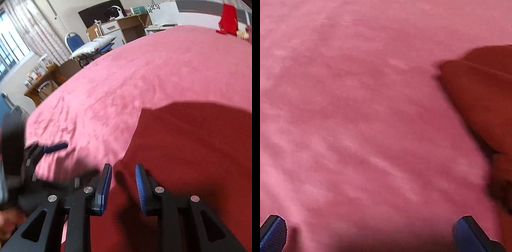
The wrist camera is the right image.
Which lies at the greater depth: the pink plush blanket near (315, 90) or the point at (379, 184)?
Probably the pink plush blanket near (315, 90).

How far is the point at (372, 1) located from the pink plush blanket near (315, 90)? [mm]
approx 238 mm

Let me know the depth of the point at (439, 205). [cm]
Roughly 12.4 cm from the viewpoint.

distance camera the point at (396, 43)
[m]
Somewhere near 0.236 m.

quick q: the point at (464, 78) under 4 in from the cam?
no

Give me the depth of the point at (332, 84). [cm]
It's roughly 19.0 cm from the lens.

